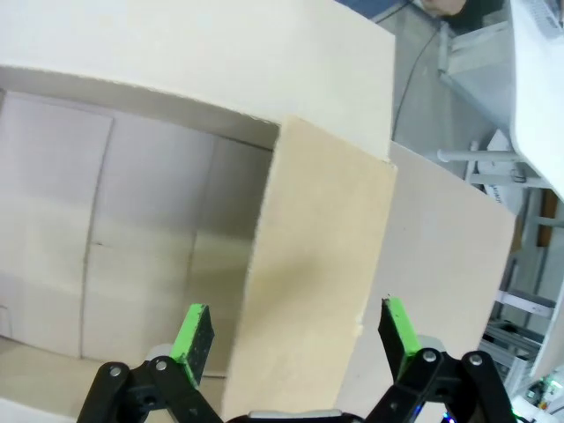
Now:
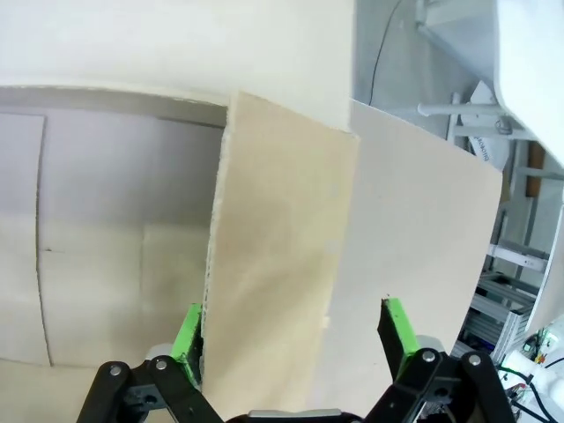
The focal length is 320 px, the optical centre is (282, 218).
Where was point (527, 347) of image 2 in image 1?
[531, 394]
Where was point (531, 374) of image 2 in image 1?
[534, 419]
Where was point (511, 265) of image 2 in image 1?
[519, 313]
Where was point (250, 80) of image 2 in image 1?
[313, 110]
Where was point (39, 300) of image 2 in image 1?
[79, 291]
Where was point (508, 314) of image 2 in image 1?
[514, 359]
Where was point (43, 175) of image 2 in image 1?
[104, 173]
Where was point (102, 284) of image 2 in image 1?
[146, 282]
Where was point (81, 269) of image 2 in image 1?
[128, 265]
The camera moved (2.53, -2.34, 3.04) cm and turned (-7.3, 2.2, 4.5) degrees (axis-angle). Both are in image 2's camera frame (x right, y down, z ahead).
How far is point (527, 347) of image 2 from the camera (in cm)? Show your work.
Same point in image 1: (531, 394)
Lens distortion: too large to triangulate
Depth ~ 120.9 cm
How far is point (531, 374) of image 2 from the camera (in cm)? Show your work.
Same point in image 1: (534, 419)
Lens distortion: too large to triangulate
Depth ~ 96.0 cm
